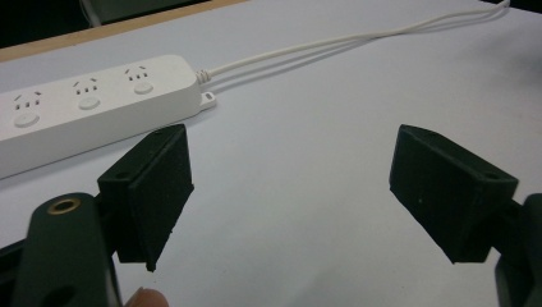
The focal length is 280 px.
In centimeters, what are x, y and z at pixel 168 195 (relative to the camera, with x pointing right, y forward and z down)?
(-3.3, 8.8, 1.3)

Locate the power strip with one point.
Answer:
(96, 109)

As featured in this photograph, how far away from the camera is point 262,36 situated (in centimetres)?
38.4

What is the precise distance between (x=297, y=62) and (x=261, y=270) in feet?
0.823

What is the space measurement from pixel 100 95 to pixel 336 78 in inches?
9.09

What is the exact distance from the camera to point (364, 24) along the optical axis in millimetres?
418

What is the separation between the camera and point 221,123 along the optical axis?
0.253 metres

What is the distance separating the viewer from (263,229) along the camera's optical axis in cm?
17.8

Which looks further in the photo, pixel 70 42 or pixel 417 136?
pixel 70 42

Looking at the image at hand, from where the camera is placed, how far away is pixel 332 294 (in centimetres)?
15.1

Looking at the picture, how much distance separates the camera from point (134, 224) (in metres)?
0.073

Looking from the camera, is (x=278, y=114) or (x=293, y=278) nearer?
(x=293, y=278)

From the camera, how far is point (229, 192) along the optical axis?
0.199m

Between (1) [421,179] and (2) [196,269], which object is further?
(2) [196,269]

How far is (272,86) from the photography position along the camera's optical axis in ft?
0.972

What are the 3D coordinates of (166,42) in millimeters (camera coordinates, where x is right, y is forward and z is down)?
(-139, 368, -148)

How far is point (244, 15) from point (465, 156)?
435 millimetres

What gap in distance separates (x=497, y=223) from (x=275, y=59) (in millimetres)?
301
